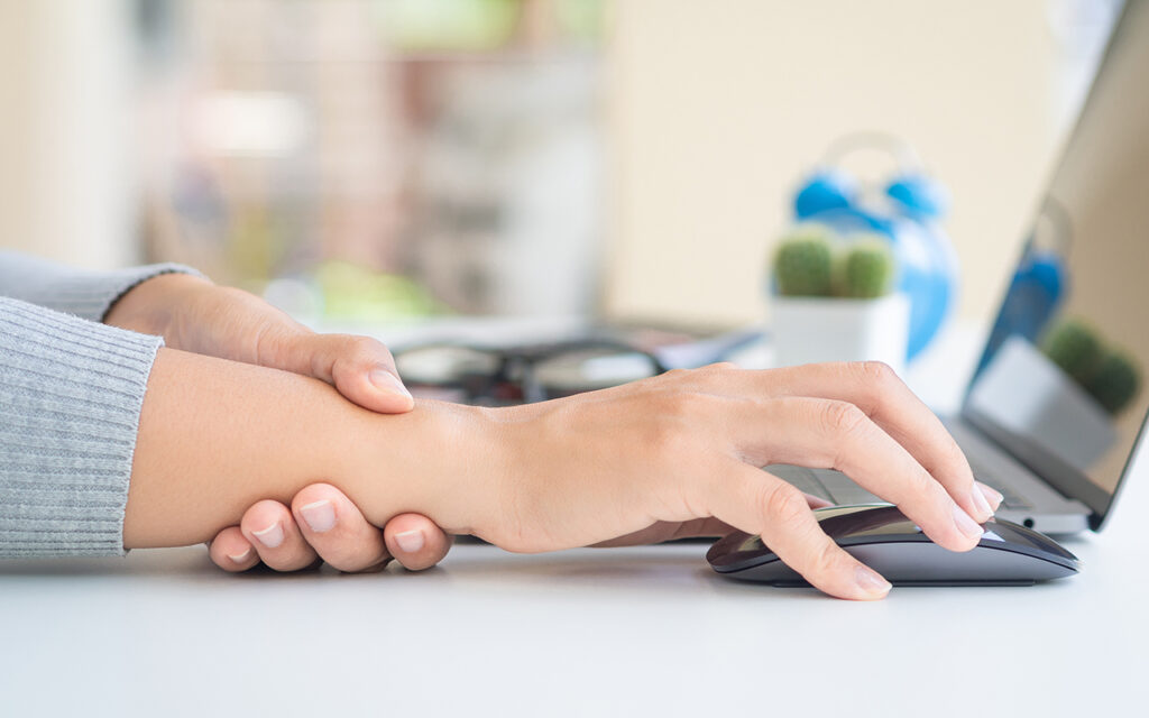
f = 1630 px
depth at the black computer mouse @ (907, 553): 45.5 cm
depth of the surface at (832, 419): 45.4 cm
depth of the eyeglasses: 74.9 cm
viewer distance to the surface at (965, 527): 44.9 cm
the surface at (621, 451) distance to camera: 46.0 cm
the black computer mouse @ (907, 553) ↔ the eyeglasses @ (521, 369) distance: 32.0 cm
